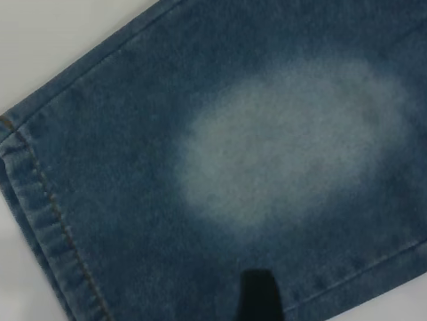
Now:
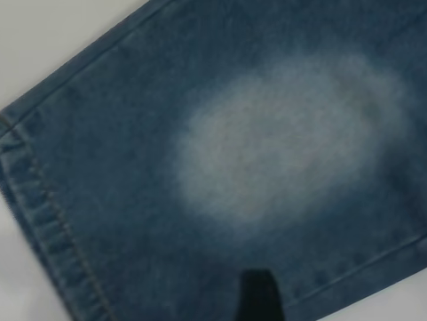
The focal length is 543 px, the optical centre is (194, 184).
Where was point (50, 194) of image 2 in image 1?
[52, 196]
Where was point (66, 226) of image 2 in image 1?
[67, 228]
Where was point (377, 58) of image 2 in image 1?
[379, 63]
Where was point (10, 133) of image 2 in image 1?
[13, 135]
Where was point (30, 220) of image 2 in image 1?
[32, 223]
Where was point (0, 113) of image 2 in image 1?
[4, 115]
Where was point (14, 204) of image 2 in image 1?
[16, 206]
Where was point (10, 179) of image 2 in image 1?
[12, 181]
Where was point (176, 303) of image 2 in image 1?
[176, 306]
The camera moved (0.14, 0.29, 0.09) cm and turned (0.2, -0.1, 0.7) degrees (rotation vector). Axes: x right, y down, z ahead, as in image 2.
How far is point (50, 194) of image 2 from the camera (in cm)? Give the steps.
Same point in image 1: (52, 196)
Lens distortion: small
Without the rotation = (52, 196) rotated by (-0.2, 0.1, -0.7) degrees = (53, 200)
Disparity in y = 200 − 194 = 6 px, too small to triangulate
Estimated depth ≈ 26.4 cm
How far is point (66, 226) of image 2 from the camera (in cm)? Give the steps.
Same point in image 1: (67, 228)
Lens distortion: small
Without the rotation = (67, 228) rotated by (-0.2, 0.1, -0.7) degrees = (69, 231)
Disparity in y = 231 − 226 = 5 px, too small to triangulate
Estimated depth ≈ 26.5 cm
